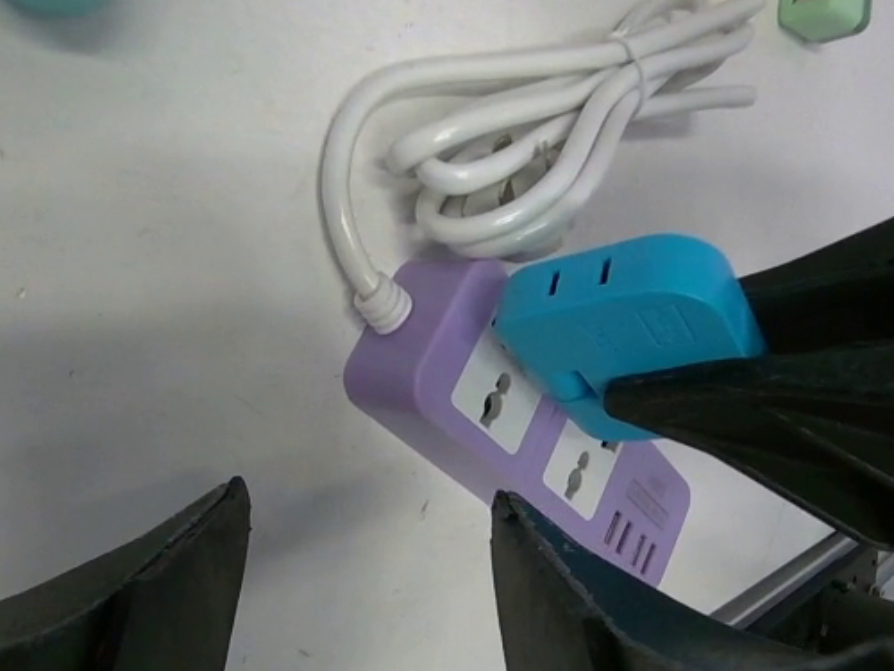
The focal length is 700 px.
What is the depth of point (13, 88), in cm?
14.2
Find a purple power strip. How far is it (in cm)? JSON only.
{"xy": [401, 376], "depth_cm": 18.4}
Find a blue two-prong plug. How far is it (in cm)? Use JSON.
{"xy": [655, 301], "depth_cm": 14.7}
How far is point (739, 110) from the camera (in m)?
0.330
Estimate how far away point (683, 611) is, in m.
0.086
